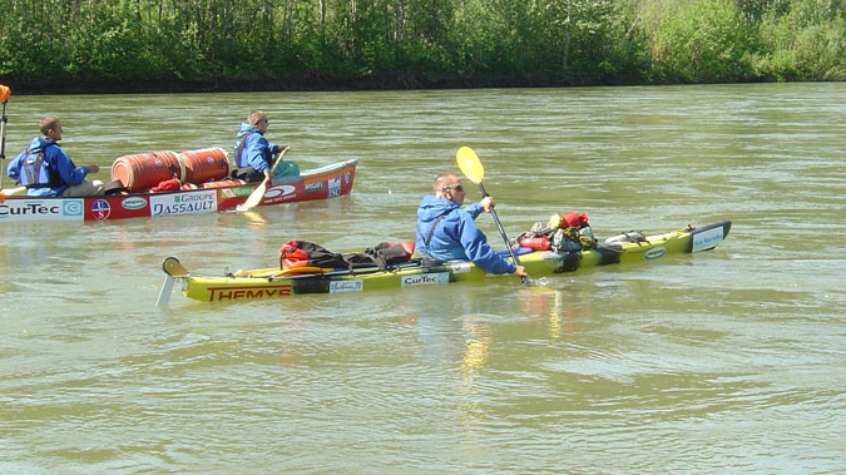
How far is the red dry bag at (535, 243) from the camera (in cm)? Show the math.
Opposite edges: (519, 244), (550, 243)
Real size: about 28.9 cm
Size in pixels = sqrt((550 - 519)^2 + (244 - 243)^2) = 31 px
Focal length: about 1140 px
Distance from the camera = focal length * real size / size in pixels = 1140 * 28.9 / 31 = 1062.8 cm
